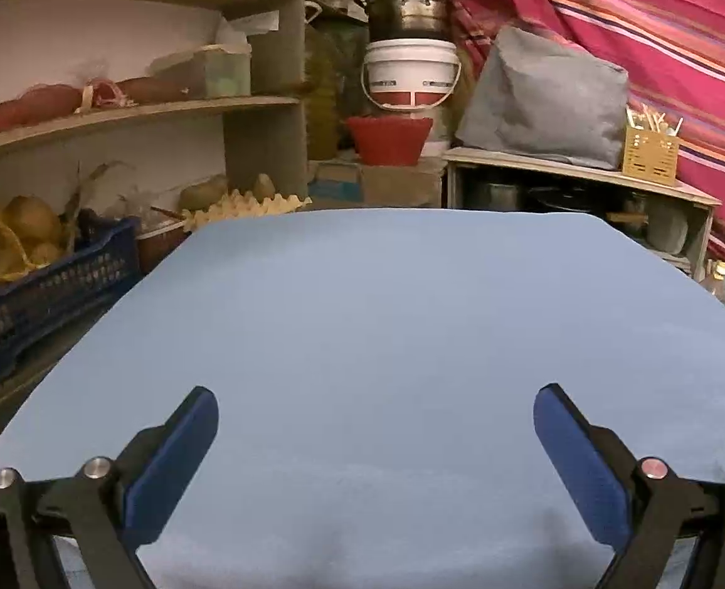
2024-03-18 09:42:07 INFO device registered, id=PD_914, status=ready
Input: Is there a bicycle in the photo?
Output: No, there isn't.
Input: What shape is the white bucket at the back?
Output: It is roughly cylindrical.
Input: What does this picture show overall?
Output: A robot gripper's two jaws are held over an empty light blue surface in a cluttered storage area with shelves, buckets and a striped cloth.
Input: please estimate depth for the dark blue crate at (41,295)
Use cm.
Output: 39.1cm
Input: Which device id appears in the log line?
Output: PD_914
